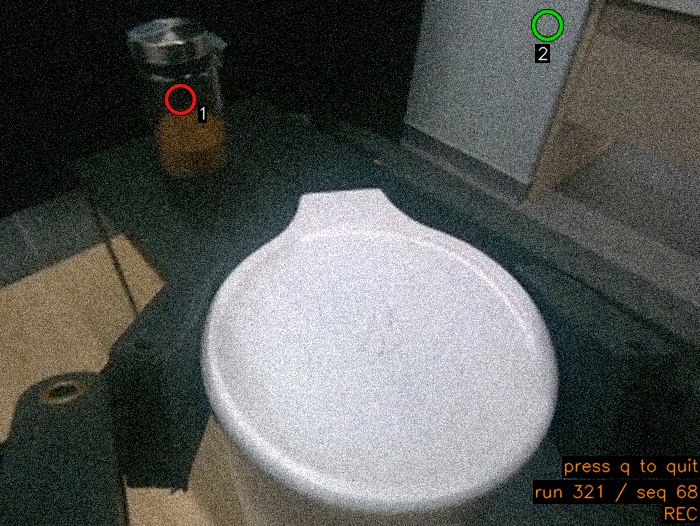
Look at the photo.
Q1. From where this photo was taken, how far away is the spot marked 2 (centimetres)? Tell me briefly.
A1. 153.3 centimetres or so.

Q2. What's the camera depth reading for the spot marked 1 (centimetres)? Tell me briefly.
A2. About 34.0 centimetres.

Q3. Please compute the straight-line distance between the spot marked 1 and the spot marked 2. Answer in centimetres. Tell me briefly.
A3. Somewhere around 154.3 centimetres.

